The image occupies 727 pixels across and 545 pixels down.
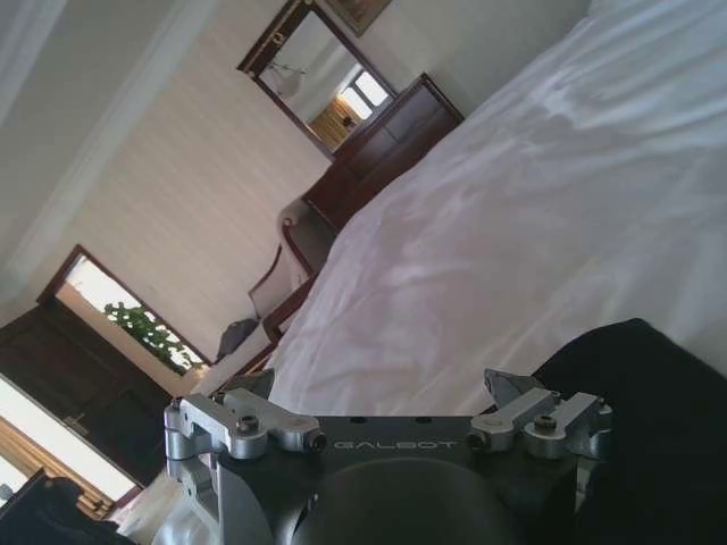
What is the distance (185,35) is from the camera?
3300 mm

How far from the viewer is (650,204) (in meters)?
0.303

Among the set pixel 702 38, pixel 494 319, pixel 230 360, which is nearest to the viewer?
pixel 494 319

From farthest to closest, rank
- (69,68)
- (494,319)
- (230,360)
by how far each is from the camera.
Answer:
1. (230,360)
2. (69,68)
3. (494,319)

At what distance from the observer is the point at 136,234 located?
159.13 inches

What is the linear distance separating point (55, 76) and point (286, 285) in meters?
2.142

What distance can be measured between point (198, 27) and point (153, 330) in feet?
9.785

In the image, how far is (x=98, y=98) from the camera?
329.7 centimetres

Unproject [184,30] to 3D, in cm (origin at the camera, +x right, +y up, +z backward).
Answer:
(-129.7, 183.5, -327.9)

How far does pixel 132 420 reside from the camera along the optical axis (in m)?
4.437

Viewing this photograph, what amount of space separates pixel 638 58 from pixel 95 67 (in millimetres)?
3491

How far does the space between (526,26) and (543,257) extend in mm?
3202

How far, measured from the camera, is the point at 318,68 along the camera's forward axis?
3215 millimetres

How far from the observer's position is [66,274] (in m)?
4.355

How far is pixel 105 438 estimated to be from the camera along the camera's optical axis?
4177mm

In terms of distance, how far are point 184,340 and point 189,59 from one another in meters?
2.548

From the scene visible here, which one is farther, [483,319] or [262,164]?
[262,164]

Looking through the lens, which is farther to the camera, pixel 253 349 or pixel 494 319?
pixel 253 349

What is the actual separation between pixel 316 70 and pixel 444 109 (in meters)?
1.054

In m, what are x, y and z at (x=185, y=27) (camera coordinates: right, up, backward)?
(-1.287, 1.850, -3.274)

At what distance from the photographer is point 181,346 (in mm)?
4790

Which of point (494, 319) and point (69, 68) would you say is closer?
point (494, 319)

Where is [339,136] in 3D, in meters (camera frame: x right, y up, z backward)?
(-0.151, 1.061, -3.375)
